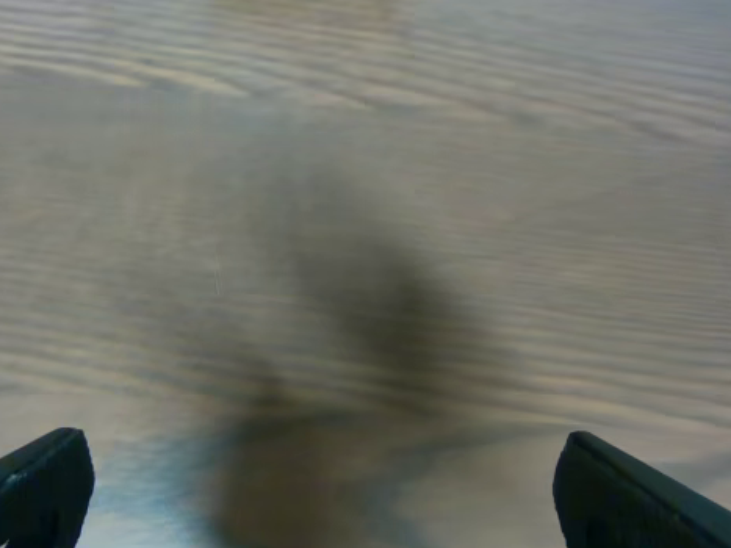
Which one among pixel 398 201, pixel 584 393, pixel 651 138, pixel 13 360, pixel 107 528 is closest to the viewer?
pixel 107 528

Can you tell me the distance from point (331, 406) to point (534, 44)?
0.28m

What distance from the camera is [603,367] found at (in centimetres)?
25.3

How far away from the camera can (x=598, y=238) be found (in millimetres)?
287

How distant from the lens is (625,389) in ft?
0.82

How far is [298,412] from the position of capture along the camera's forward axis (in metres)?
0.22

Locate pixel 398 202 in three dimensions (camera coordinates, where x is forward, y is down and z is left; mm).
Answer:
(277, -38, -17)

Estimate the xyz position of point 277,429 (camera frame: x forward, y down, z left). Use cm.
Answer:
(21.4, 6.7, 3.8)

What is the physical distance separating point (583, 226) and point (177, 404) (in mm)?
229

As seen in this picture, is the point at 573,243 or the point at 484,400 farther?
the point at 573,243

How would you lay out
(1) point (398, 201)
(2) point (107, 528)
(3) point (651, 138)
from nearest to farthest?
1. (2) point (107, 528)
2. (1) point (398, 201)
3. (3) point (651, 138)

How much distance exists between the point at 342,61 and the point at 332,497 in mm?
251

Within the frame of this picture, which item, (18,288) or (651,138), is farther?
(651,138)

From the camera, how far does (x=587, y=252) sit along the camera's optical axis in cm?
28.2

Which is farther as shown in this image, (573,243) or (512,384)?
(573,243)

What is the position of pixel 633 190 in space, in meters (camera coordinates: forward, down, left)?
(0.307, -0.048, -0.153)

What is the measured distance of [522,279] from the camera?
0.27 metres

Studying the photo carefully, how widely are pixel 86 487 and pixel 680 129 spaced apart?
0.37 m

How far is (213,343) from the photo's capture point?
226 millimetres

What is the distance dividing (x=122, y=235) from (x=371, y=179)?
0.438 ft

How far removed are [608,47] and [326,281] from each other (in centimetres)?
26.9

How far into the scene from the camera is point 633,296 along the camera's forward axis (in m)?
0.27

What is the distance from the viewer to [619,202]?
0.30 metres
